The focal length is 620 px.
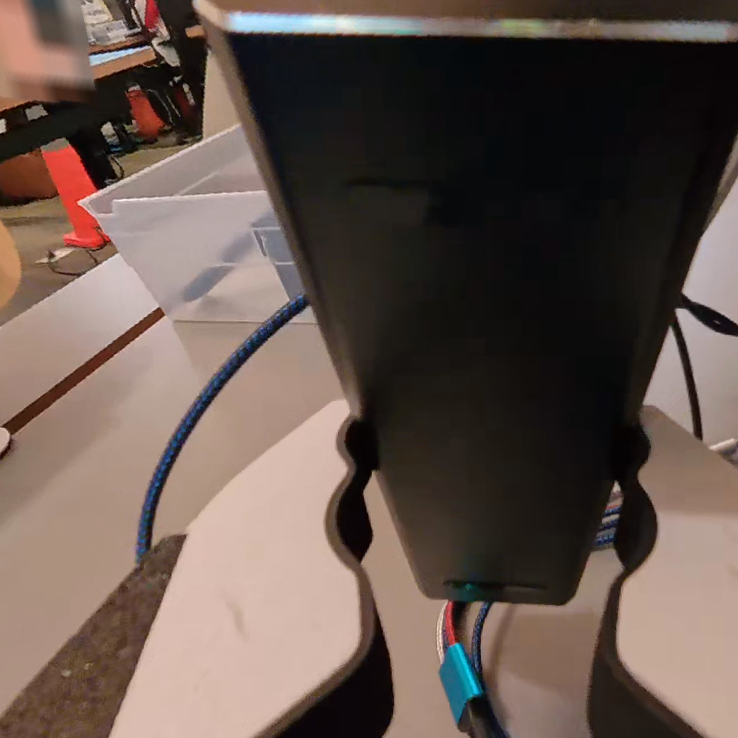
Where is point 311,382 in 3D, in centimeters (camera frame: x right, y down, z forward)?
(-3.4, 1.4, 42.8)

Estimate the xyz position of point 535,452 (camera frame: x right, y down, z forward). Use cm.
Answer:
(3.1, 1.6, 10.8)

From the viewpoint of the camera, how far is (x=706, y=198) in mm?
66

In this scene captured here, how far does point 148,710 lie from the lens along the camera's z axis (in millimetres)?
67

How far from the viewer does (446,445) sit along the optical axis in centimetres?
11.2

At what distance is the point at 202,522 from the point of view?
0.097 meters

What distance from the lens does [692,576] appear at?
2.85 inches

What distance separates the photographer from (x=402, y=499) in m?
0.129

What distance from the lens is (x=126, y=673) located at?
7.2cm

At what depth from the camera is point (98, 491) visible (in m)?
0.388

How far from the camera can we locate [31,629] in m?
0.305

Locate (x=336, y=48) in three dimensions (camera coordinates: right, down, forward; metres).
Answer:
(-0.002, -0.028, 0.062)
